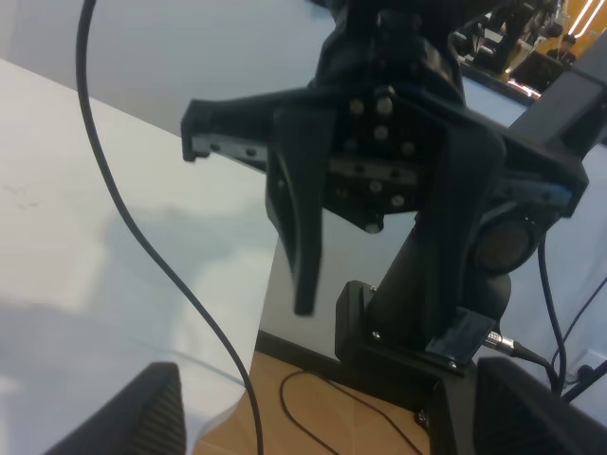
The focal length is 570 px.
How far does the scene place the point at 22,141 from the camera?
536mm

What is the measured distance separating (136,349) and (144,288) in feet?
0.215

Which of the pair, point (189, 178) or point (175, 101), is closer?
point (189, 178)

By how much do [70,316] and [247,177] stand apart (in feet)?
1.085

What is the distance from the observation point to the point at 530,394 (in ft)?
0.312

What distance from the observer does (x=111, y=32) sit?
984 millimetres

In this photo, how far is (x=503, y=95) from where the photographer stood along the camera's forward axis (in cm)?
112.2

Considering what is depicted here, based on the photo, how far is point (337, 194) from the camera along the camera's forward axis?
9.35 inches

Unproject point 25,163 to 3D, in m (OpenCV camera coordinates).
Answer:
(-0.250, -0.060, 0.512)

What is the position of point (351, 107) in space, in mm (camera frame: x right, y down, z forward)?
(16, -46, 215)

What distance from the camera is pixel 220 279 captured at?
1.689ft

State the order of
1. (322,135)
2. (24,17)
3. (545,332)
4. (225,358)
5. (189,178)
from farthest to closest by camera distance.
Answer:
1. (545,332)
2. (24,17)
3. (189,178)
4. (225,358)
5. (322,135)

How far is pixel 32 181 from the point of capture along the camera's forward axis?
19.62 inches

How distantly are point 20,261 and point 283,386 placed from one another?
3.984 ft

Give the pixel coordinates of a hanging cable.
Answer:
(143,238)

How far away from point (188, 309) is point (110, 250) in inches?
3.24

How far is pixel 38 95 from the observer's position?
61.3 cm

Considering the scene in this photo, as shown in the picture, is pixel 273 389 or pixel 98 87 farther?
pixel 273 389
